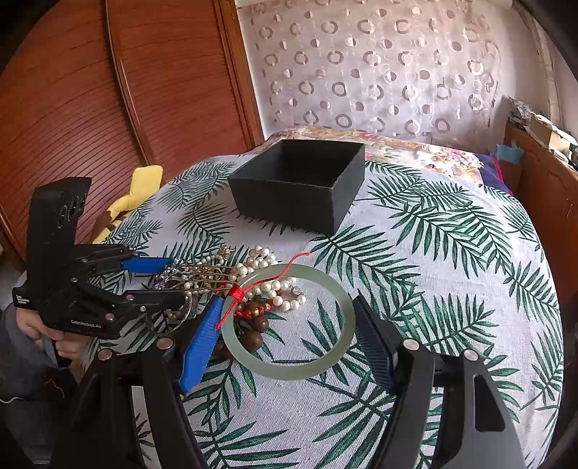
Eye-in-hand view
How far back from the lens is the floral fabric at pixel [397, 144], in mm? 1102 millimetres
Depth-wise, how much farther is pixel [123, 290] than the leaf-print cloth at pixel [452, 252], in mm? 42 millimetres
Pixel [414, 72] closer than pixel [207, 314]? No
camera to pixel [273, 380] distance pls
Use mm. 132 millimetres
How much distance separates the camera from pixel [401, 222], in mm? 221 millimetres
